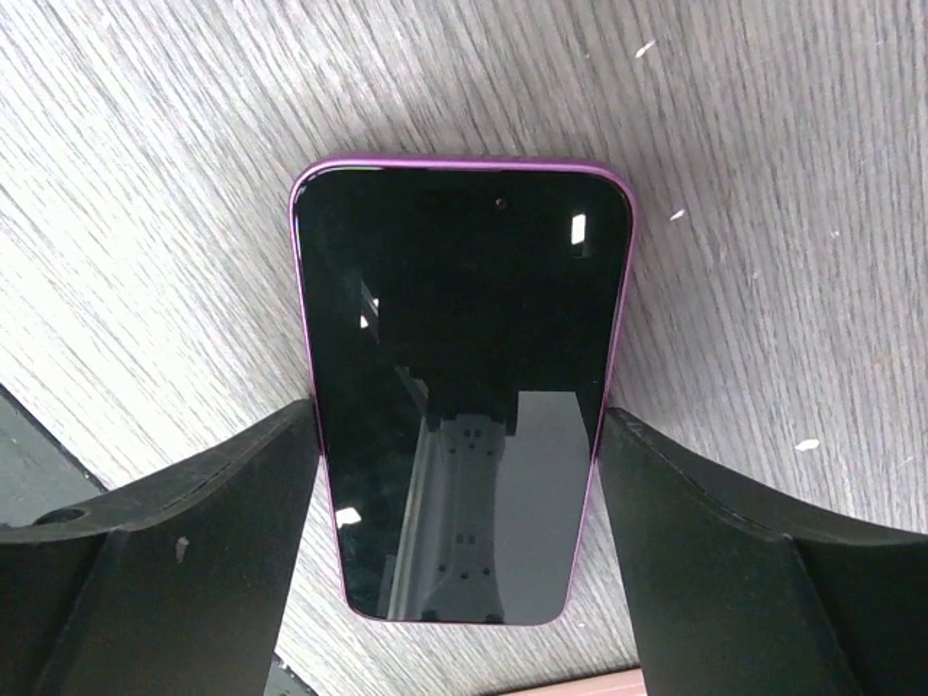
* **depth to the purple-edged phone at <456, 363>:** 13 centimeters
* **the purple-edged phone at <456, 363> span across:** 7 centimeters
